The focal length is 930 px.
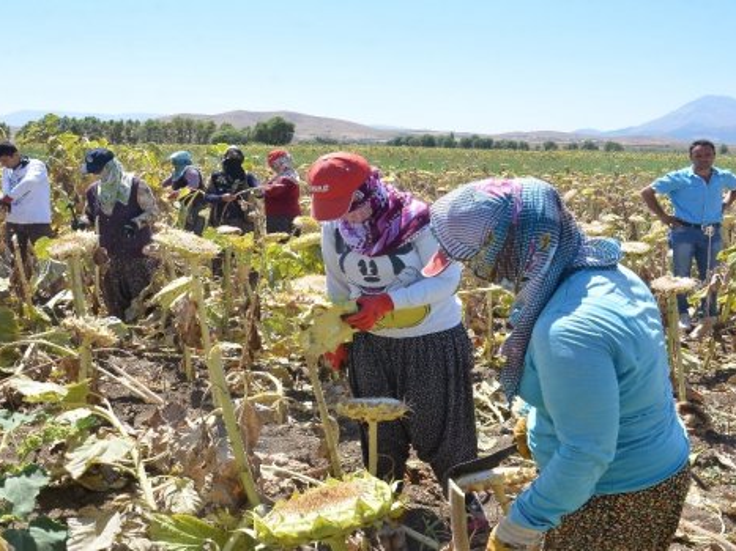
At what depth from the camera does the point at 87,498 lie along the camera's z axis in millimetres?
2834

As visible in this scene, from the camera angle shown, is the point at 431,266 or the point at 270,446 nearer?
the point at 431,266

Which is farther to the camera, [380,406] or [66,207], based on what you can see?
[66,207]

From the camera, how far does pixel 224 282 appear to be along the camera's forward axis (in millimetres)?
4841

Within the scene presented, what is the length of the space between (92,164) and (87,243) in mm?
1828

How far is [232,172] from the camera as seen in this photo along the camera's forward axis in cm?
675

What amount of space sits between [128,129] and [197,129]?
14394mm

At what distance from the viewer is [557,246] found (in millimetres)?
1612

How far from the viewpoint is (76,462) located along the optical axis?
2304 millimetres

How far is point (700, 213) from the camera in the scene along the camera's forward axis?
6.25 meters

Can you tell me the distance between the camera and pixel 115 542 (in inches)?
85.7

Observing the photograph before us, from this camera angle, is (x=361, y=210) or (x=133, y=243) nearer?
(x=361, y=210)

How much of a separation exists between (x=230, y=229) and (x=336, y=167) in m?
1.75

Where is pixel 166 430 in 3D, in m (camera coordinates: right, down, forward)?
(-0.56, 0.43, 2.58)

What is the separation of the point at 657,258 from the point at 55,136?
219 inches

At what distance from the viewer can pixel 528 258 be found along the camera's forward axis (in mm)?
1614

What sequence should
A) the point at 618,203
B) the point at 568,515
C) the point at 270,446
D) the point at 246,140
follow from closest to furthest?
the point at 568,515, the point at 270,446, the point at 618,203, the point at 246,140

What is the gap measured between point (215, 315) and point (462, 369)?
7.43ft

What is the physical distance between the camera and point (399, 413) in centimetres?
214

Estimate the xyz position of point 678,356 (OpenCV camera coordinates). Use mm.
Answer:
(1406, 368, 4221)

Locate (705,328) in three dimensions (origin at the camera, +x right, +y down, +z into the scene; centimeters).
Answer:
(186, 29, 514)

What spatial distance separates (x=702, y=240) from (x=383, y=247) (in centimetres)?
440

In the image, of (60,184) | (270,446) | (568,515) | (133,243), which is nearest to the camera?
(568,515)
